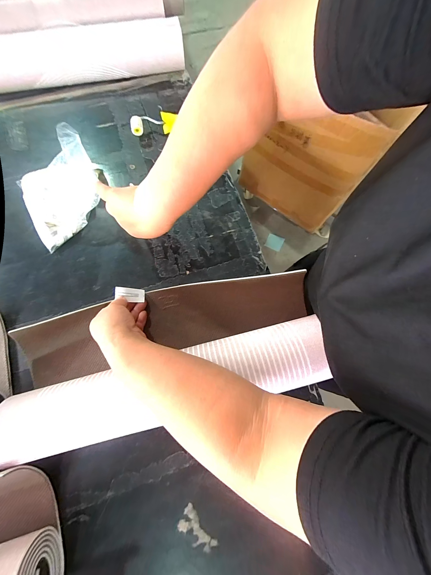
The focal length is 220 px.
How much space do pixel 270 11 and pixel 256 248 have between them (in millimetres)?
305

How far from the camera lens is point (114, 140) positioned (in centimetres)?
51.3

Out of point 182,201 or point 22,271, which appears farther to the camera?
point 22,271

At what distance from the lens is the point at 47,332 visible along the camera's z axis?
35.5 cm

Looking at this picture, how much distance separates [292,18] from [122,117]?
1.652 feet

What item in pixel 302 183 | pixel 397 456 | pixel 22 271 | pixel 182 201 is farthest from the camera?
pixel 302 183

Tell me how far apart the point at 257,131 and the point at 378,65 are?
112 millimetres

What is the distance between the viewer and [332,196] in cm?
92.9

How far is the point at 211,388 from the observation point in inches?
9.10

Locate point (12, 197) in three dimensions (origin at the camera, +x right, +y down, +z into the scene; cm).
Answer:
(-43.8, -19.3, 46.8)

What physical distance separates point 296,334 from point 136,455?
32.9cm

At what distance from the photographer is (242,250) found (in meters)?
0.439

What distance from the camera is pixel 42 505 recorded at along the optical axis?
0.319 meters

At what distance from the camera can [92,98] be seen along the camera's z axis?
0.548 metres

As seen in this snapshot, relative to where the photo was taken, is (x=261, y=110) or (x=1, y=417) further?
(x=1, y=417)

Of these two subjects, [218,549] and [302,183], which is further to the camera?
[302,183]

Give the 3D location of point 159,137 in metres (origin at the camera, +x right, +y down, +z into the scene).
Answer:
(-0.133, -0.357, 0.517)

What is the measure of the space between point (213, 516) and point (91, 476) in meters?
0.202

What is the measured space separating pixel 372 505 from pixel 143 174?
1.926 ft

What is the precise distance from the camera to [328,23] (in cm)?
15.4

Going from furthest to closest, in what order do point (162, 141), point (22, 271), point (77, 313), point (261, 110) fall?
point (162, 141) → point (22, 271) → point (77, 313) → point (261, 110)

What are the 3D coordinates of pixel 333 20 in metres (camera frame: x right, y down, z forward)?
(0.083, -0.187, 0.152)

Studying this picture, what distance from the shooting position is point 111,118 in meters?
0.535
